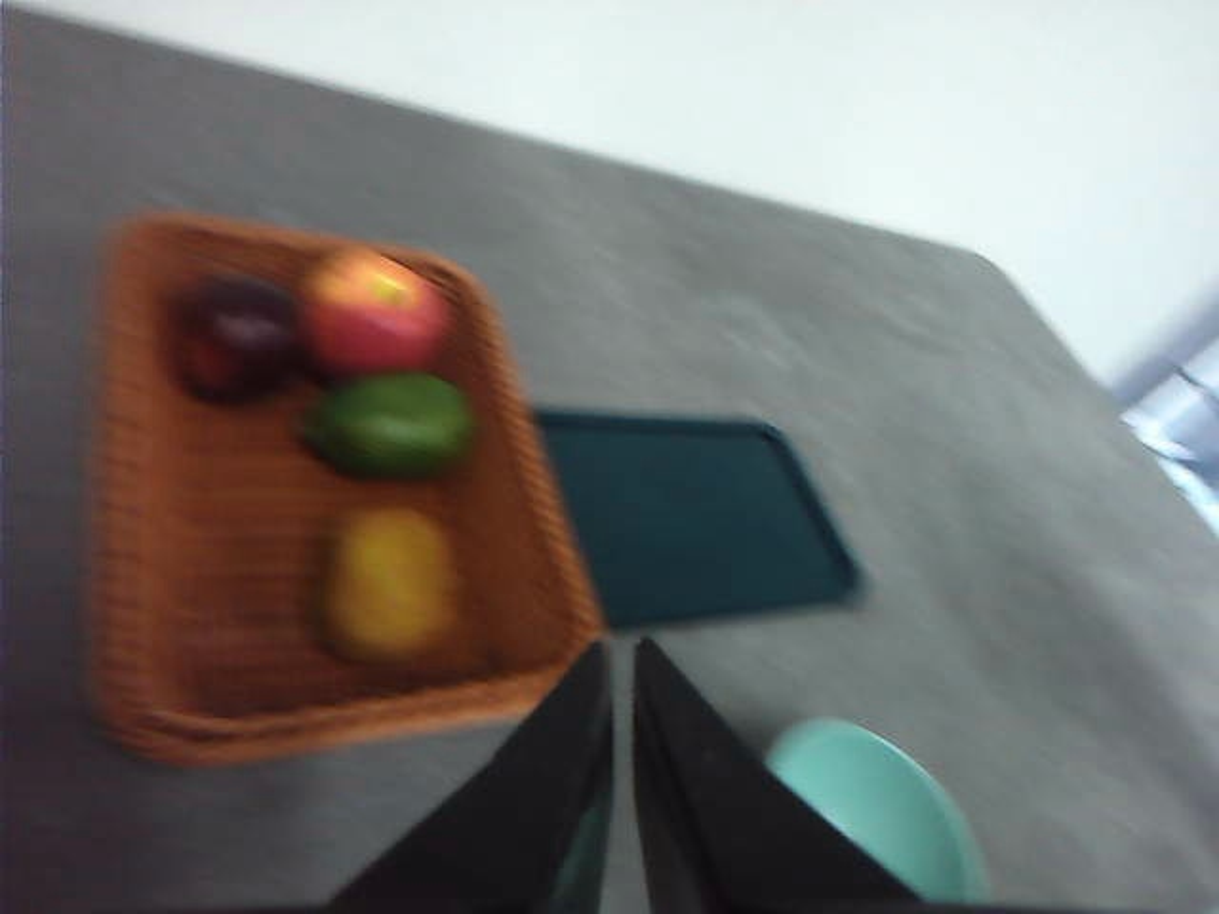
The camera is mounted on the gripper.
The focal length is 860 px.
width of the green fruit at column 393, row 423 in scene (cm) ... 5.1
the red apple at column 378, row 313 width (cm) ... 7.5
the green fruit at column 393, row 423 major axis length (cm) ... 8.2
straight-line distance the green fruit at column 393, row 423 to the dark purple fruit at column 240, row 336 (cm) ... 8.1
